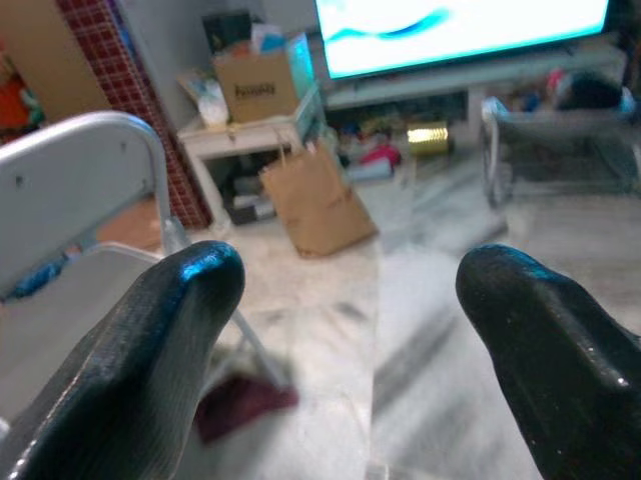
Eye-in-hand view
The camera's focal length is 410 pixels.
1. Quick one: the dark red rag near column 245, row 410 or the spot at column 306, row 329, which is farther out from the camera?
The spot at column 306, row 329.
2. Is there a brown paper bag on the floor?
Yes, there is.
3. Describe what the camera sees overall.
The view shows a cluttered room with a pale, marble-like floor and two dark gripper fingers in the foreground. A grey metal-framed chair is on the left, and a brown bag leans near a small white table with a box on it. A large bright screen stands at the back, with assorted items scattered beneath it.
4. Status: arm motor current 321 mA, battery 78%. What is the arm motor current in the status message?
The arm motor current is 321 mA.
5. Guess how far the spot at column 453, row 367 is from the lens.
96.1 cm.
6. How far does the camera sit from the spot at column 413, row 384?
95.0 cm.
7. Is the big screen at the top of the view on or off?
The screen is on and glowing brightly.
